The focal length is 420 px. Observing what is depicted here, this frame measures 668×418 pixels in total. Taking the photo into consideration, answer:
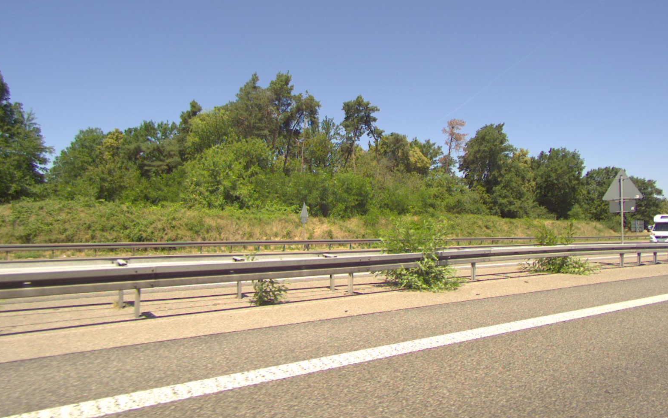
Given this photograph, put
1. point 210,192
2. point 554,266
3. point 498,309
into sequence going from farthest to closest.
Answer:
point 210,192
point 554,266
point 498,309

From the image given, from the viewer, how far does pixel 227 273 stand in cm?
642

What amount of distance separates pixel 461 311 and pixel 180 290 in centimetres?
505

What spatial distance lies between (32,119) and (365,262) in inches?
1580

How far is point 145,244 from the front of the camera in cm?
2587

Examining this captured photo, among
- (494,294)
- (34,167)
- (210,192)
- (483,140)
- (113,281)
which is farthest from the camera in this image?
(483,140)

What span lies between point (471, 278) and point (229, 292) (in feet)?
18.5

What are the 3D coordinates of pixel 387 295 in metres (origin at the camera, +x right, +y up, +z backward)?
(0.94, -1.49, -7.63)

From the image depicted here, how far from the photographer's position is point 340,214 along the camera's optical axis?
1567 inches

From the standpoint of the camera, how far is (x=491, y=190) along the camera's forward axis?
7800cm

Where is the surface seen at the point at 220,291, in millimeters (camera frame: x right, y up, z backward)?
(-2149, -1490, -7813)

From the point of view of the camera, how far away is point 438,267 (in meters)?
9.15

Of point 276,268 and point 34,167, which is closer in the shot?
point 276,268

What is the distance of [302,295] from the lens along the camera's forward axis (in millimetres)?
7657

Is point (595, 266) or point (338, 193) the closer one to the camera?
point (595, 266)

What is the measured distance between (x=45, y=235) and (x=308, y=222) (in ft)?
63.1

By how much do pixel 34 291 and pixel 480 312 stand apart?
609 cm

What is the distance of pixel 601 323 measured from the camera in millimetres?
6176

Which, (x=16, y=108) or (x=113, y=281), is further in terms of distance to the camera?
(x=16, y=108)

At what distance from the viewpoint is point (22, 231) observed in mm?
22647

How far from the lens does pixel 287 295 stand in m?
7.39

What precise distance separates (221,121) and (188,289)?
42220mm

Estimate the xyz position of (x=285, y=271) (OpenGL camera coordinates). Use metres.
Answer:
(-0.84, -1.01, -7.12)
